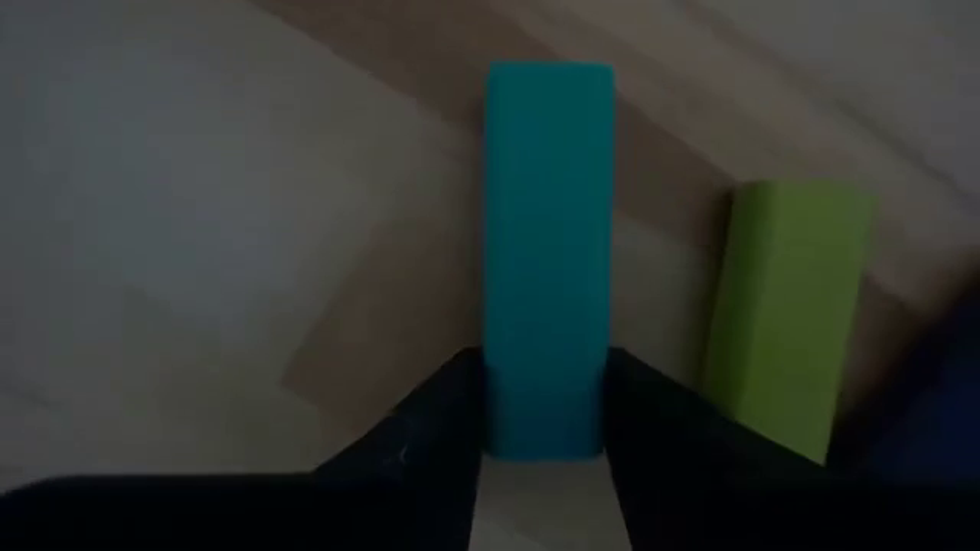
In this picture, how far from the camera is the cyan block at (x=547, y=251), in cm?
8.7
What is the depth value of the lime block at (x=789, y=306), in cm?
8.6
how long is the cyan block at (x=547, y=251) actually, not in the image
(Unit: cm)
6.9
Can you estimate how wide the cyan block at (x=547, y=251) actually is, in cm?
2.2
